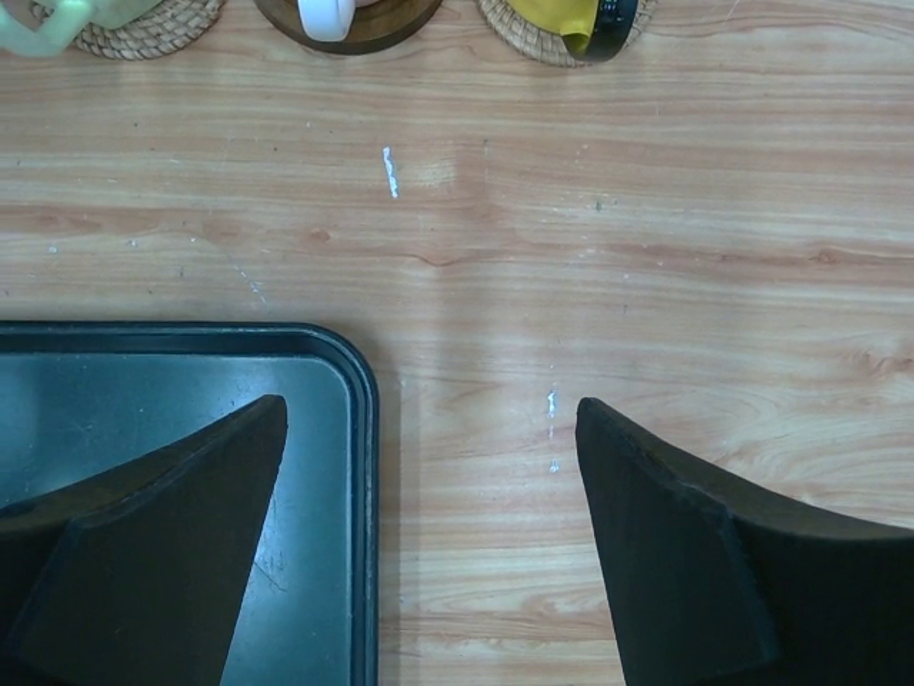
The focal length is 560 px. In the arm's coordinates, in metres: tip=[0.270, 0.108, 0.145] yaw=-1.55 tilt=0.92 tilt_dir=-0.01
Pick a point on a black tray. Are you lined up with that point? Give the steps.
Black tray: at (96, 396)
Spot straight below the gripper: (429, 391)
Offset right in the image ~ -0.164 m
Offset up in the image ~ -0.003 m
Image right, in the arm's axes = (cos(yaw), sin(yaw)) = (cos(-1.55), sin(-1.55)) = (0.021, -1.000)
Image up, in the arm's axes = (-sin(yaw), cos(yaw)) = (1.000, 0.021)
Move = offset right * image right + offset up * image up = -0.164 * (0.021, -1.000) + (-0.003) * (1.000, 0.021) = (-0.006, 0.164) m
Goal = tip + move = (0.270, 0.108) + (-0.006, 0.164) = (0.264, 0.272) m
Length of the move = sqrt((-0.006)**2 + 0.164**2) = 0.164 m
Lined up (within 0.02 m)? 0.164 >= 0.02, so no
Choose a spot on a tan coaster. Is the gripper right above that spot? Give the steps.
Tan coaster: at (537, 43)
Spot straight below the gripper: (429, 391)
Offset right in the image ~ 0.055 m
Offset up in the image ~ 0.174 m
Image right, in the arm's axes = (cos(yaw), sin(yaw)) = (cos(-1.55), sin(-1.55)) = (0.021, -1.000)
Image up, in the arm's axes = (-sin(yaw), cos(yaw)) = (1.000, 0.021)
Move = offset right * image right + offset up * image up = 0.055 * (0.021, -1.000) + 0.174 * (1.000, 0.021) = (0.175, -0.051) m
Goal = tip + move = (0.270, 0.108) + (0.175, -0.051) = (0.445, 0.057) m
Length of the move = sqrt(0.175**2 + (-0.051)**2) = 0.182 m
Lined up (within 0.02 m)? 0.182 >= 0.02, so no
